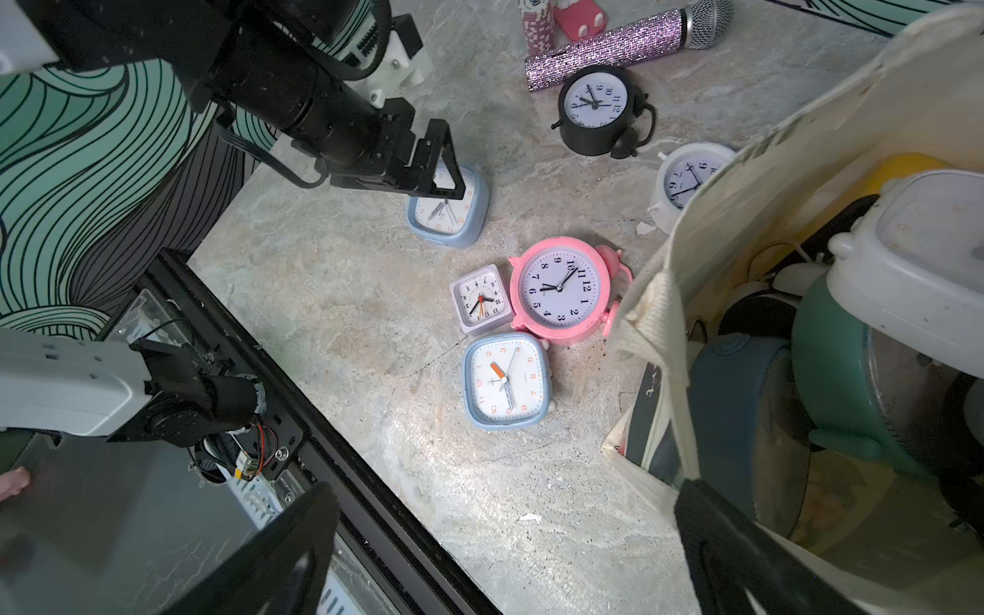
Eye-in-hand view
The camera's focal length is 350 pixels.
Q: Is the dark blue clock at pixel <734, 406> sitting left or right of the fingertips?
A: Right
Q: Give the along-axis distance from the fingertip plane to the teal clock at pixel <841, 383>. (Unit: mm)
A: 96mm
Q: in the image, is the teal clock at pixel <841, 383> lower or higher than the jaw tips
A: Higher
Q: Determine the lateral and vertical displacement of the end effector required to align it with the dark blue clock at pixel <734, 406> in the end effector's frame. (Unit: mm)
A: Right: 134mm, down: 52mm
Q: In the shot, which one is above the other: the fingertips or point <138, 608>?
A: The fingertips
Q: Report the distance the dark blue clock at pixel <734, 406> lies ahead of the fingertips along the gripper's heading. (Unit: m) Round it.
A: 0.09m
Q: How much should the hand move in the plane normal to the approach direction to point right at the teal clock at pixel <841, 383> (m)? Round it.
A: Right: 0.19m, down: 0.04m
